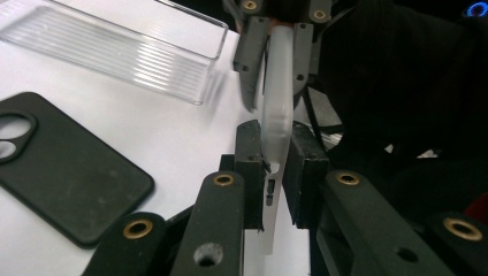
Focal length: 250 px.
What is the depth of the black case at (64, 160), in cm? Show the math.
Physical span ≈ 8.0 cm
Endpoints: (30, 208), (87, 130)
Span in the image = sqrt((87 - 30)^2 + (208 - 130)^2) = 97 px
Distance = focal length * physical span / span in the image = 250 * 8.0 / 97 = 20.6 cm
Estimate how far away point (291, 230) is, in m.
0.264
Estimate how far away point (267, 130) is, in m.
0.084
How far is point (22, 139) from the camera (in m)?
0.214
